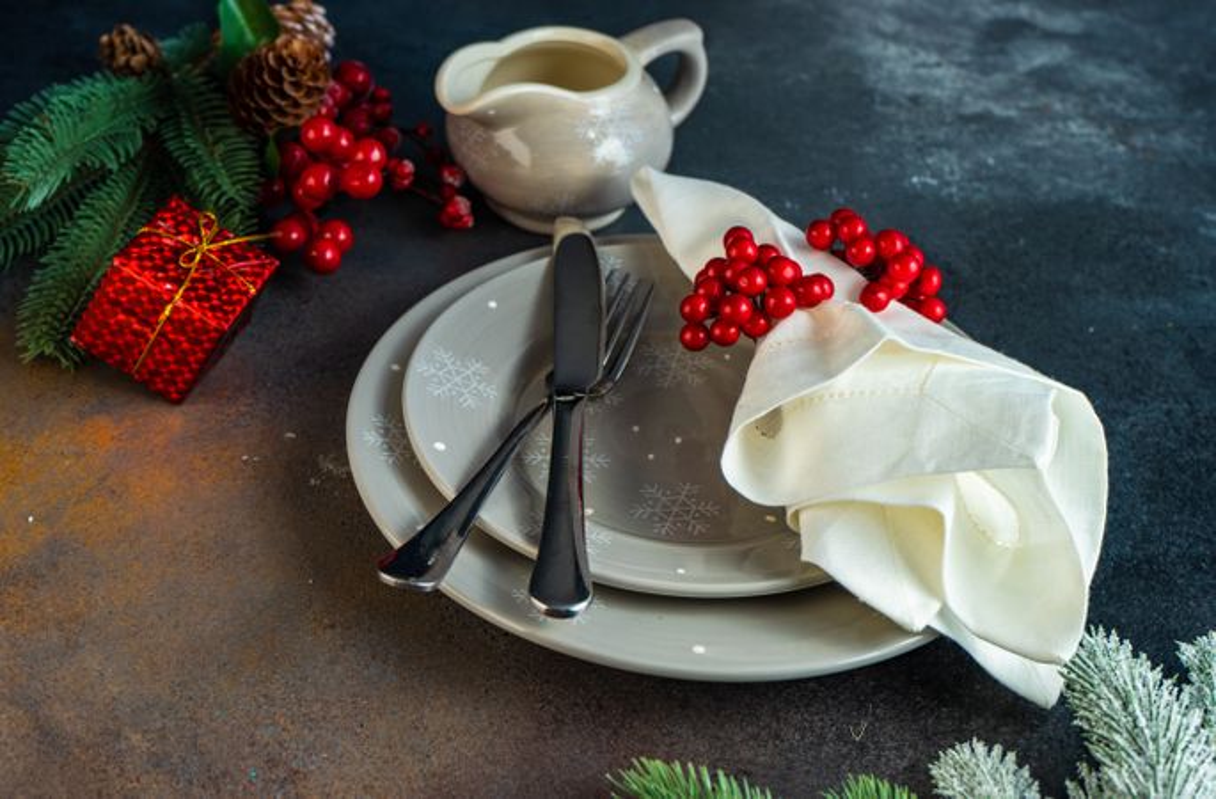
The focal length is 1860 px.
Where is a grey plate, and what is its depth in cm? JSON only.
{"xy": [613, 611], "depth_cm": 73.1}
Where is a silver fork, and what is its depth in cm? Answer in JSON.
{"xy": [474, 494], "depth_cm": 74.8}
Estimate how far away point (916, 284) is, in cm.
84.8
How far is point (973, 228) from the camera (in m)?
1.033
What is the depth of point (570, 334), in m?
0.853
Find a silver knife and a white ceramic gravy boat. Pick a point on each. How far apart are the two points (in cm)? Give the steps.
Silver knife: pixel (567, 441), depth ≈ 79.1 cm
White ceramic gravy boat: pixel (567, 116), depth ≈ 92.9 cm
Gap in the image plane ≈ 15.9 cm
Depth gap = 92.9 - 79.1 = 13.8 cm
Total distance = √(gap in the image plane² + depth gap²) = √(15.9² + 13.8²) = 21.1 cm
